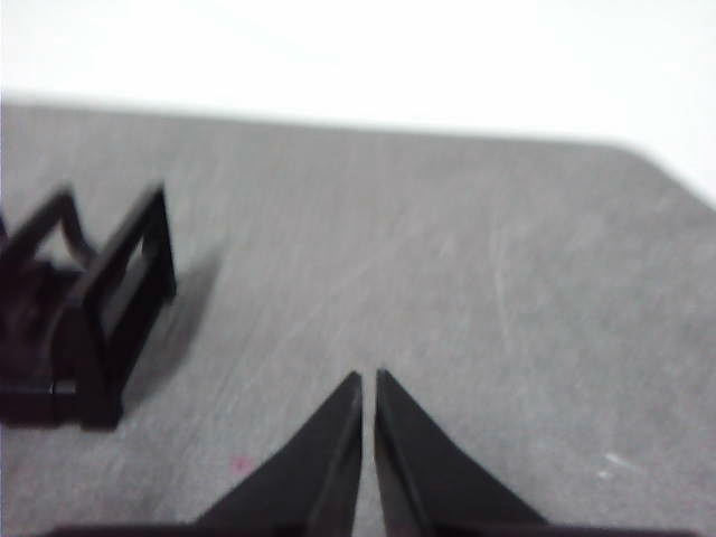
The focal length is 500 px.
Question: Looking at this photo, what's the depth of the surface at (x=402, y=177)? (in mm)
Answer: 566mm

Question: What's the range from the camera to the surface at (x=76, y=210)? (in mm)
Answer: 312mm

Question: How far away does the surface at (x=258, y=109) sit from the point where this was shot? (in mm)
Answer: 671mm

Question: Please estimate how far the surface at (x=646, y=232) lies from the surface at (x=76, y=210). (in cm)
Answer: 49.3cm

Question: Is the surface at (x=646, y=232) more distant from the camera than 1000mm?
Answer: no

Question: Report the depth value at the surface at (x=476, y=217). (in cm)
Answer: 49.5cm

